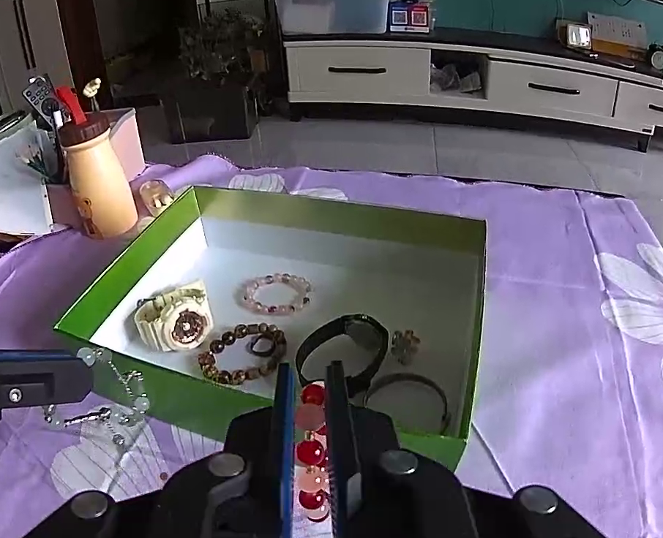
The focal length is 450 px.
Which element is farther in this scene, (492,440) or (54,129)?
(54,129)

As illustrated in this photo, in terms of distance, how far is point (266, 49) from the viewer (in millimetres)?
1798

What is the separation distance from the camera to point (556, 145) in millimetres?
1687

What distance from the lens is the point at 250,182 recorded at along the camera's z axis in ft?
1.88

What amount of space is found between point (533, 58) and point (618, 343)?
161.4 cm

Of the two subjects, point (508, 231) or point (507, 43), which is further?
point (507, 43)

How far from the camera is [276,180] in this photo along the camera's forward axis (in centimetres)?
57.2

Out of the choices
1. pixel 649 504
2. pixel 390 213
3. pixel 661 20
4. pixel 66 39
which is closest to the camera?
pixel 649 504

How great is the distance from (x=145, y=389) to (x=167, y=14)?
12.679 feet

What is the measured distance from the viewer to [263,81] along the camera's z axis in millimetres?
1875

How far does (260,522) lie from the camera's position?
0.07m

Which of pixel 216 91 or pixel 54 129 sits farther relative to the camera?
pixel 216 91

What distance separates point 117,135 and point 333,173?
0.30 meters

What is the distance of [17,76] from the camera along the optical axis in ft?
7.33

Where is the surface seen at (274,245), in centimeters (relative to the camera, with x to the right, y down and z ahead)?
(-5.5, -2.2, 42.9)

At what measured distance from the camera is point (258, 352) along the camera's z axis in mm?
340

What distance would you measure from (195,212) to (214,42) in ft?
5.54

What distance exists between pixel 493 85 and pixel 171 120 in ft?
4.41

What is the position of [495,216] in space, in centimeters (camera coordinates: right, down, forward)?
(18.5, -5.8, 48.4)

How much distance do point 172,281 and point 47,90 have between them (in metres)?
0.41

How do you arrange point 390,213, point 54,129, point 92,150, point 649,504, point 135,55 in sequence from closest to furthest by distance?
point 649,504, point 390,213, point 92,150, point 54,129, point 135,55

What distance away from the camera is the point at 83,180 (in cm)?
43.9

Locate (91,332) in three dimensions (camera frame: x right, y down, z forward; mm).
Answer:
(-182, 49, 307)
